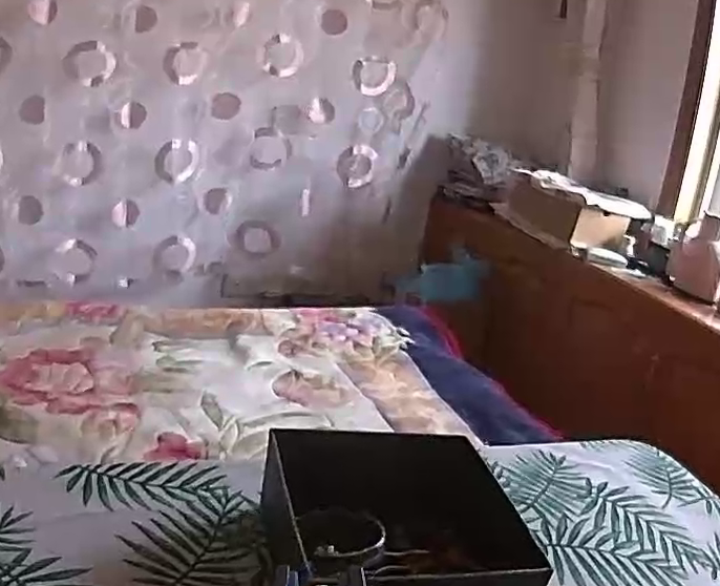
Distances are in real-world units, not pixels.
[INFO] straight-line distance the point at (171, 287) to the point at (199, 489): 1.83 m
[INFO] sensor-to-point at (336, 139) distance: 2.19 m
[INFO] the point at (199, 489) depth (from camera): 0.38 m
